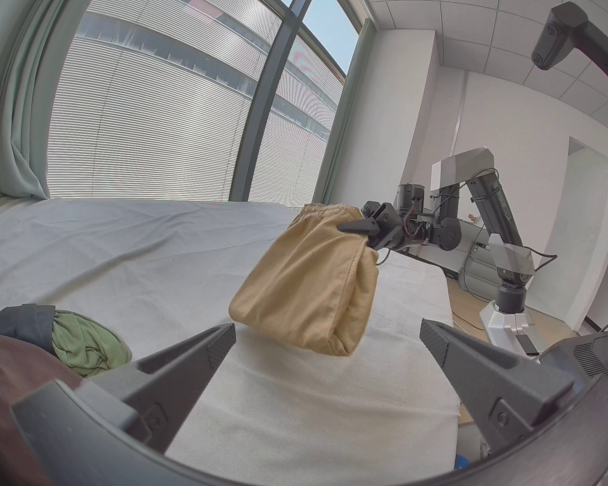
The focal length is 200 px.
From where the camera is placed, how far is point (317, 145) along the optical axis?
2018mm

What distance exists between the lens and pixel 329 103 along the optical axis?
75.30 inches

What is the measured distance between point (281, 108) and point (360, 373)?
72.19 inches

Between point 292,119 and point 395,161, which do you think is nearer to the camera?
point 292,119

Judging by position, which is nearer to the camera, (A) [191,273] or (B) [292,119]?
(A) [191,273]

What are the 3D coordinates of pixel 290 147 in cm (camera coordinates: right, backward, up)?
(-13.9, -174.4, 89.9)

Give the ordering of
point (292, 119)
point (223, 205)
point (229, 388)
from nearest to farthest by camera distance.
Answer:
point (229, 388) → point (223, 205) → point (292, 119)

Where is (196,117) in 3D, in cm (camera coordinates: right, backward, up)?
(-71.4, -104.8, 78.6)

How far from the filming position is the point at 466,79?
165.8 centimetres

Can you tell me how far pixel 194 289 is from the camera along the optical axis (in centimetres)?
42.8

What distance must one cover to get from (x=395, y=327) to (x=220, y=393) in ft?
1.40

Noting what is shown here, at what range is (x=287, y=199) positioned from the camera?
200.1cm

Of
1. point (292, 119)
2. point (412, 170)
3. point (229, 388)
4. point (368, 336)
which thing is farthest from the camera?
point (412, 170)

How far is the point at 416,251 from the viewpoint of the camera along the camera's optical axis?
8.297 feet

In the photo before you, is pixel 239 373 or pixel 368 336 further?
pixel 368 336

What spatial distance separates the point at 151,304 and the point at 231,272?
9.24 inches

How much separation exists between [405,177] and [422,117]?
79.8 centimetres

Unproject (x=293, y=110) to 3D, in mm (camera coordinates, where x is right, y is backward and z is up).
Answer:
(-117, -1585, 1206)

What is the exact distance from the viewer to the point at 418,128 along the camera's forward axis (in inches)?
70.27

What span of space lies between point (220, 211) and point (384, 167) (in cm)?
171.4

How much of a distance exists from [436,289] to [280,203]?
1421 millimetres

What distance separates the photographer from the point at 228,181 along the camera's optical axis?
1471 millimetres

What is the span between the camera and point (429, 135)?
7.006 feet
